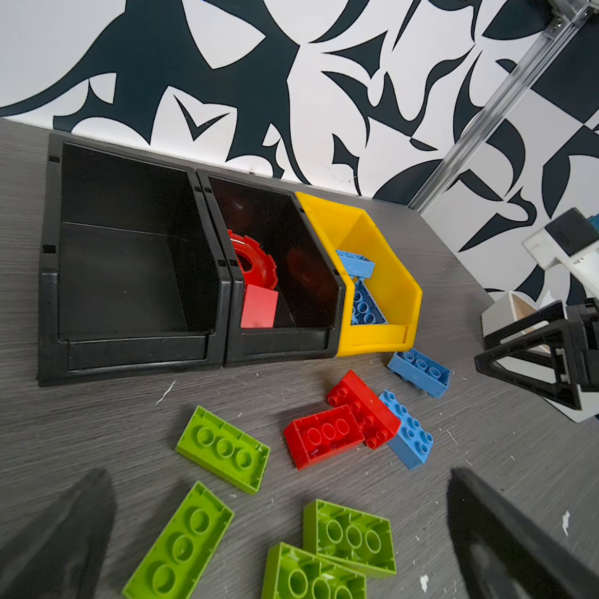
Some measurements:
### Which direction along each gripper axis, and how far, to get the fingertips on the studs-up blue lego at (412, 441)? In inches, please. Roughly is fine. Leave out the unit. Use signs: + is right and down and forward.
[5, 7, 7]

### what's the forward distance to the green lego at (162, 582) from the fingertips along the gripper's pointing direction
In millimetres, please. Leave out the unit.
43

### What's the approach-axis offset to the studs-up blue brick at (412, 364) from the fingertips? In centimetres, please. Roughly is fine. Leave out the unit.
26

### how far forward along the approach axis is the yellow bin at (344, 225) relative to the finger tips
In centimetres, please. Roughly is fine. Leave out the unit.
41

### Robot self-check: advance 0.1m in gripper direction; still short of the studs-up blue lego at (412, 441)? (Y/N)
Y.

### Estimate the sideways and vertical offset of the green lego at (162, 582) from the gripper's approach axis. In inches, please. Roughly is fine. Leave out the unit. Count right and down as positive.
[-2, 5]

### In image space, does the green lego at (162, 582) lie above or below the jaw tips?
Below.

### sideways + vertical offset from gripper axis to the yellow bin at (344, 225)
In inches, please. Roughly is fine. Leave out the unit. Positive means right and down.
[4, 2]

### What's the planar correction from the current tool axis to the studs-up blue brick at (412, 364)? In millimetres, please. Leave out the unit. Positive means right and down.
[164, 160]

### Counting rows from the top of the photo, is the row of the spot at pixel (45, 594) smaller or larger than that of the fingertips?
Larger.

